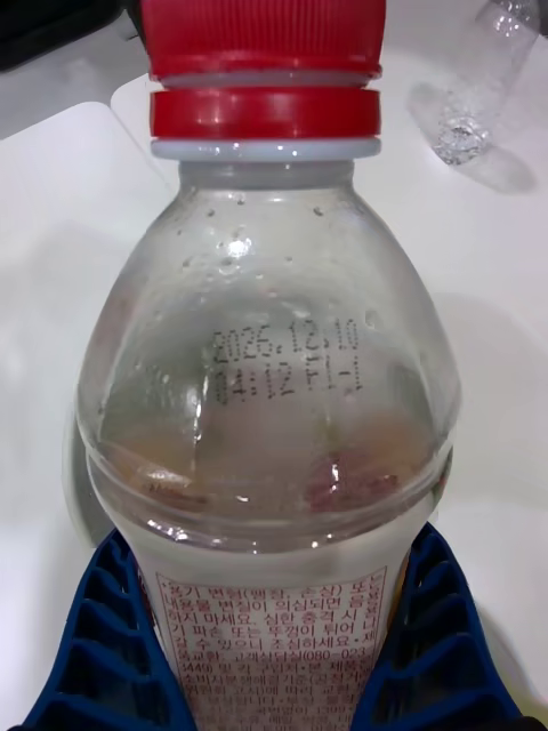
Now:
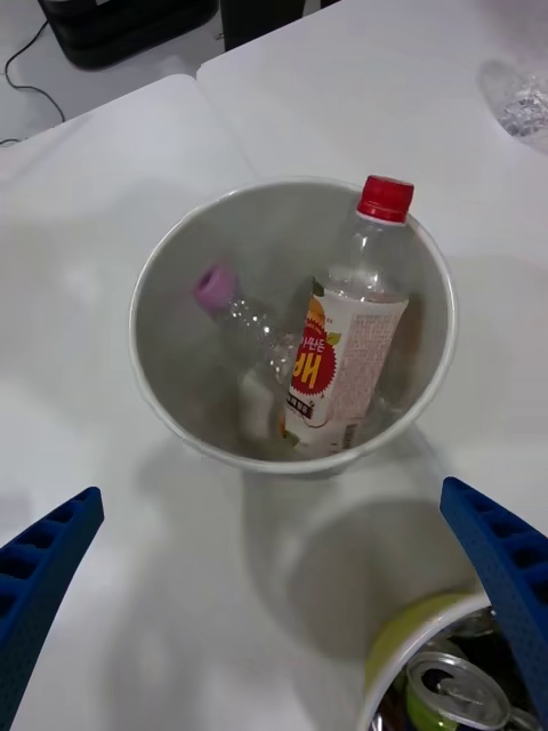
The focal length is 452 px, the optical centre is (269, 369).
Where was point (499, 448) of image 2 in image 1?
[470, 501]
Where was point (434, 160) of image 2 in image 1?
[375, 193]
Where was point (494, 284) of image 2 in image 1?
[448, 325]
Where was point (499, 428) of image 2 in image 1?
[468, 480]
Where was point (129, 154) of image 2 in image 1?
[43, 198]
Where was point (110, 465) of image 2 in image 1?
[57, 568]
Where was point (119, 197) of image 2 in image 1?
[36, 248]
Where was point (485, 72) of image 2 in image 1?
[415, 97]
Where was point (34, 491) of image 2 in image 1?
out of view
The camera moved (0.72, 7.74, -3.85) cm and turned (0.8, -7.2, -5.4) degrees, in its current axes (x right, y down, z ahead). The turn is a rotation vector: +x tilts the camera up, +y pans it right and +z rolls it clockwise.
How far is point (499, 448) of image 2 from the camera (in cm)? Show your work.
In image 1: (470, 501)
Lens distortion: small
With the camera's turn undone = (470, 501) rotated by (-0.8, 7.2, 5.4) degrees = (528, 539)
Disparity in y = 539 − 448 = 91 px
Pixels from centre = 539 − 369 = 170 px
Depth = (focal length × move down − pixels from centre × move ahead) ÷ disparity = (452 × 7.74 − 170 × (-3.85)) ÷ 91 = (3498.48 − (-654.5)) ÷ 91 = 4152.98 ÷ 91 = 45.6 cm
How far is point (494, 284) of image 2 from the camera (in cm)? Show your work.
In image 1: (448, 325)
Lens distortion: small
With the camera's turn undone = (448, 325) rotated by (-0.8, 7.2, 5.4) degrees = (521, 350)
Disparity in y = 350 − 284 = 66 px
Pixels from centre = 350 − 369 = -19 px
Depth = (focal length × move down − pixels from centre × move ahead) ÷ disparity = (452 × 7.74 − (-19) × (-3.85)) ÷ 66 = (3498.48 − 73.15) ÷ 66 = 3425.33 ÷ 66 = 51.9 cm
